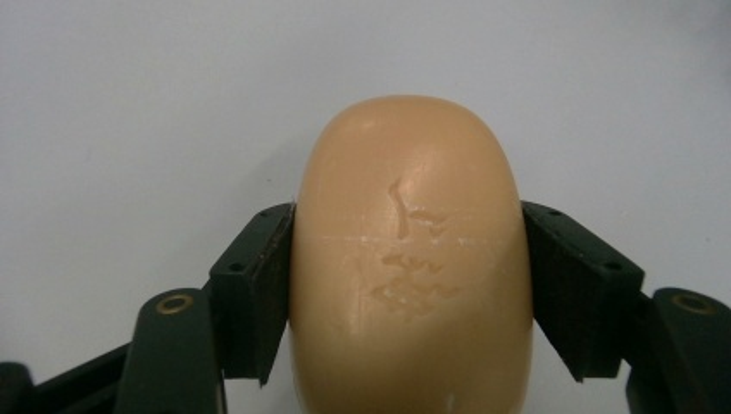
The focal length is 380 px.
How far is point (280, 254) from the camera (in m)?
0.08
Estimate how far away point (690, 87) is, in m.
0.16
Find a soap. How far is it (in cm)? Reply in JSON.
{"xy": [412, 311], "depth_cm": 7.2}
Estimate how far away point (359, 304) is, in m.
0.07
